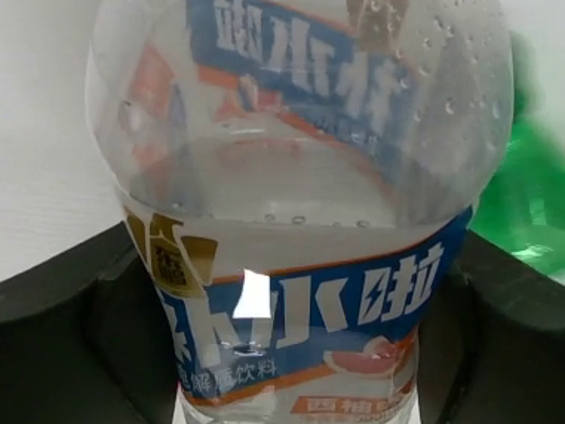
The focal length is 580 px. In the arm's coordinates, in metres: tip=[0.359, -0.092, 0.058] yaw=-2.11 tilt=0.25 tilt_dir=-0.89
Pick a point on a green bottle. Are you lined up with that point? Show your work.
Green bottle: at (536, 205)
Where the gripper would land: (301, 195)
Offset right in the picture ≈ 0.070 m
Offset up in the picture ≈ -0.020 m
Picture right, in the arm's axes = (cos(yaw), sin(yaw)) = (cos(-2.11), sin(-2.11)) = (-0.513, -0.858)
Picture up, in the arm's axes = (-sin(yaw), cos(yaw)) = (0.858, -0.513)
Move = offset right · picture right + offset up · picture up = 0.070 · (-0.513, -0.858) + (-0.020) · (0.858, -0.513) = (-0.053, -0.050) m
New position = tip + move = (0.359, -0.092) + (-0.053, -0.050) = (0.306, -0.142) m
Length of the move = √((-0.053)² + (-0.050)²) = 0.073 m
Lined up (within 0.02 m)? 0.073 ≥ 0.02, so no
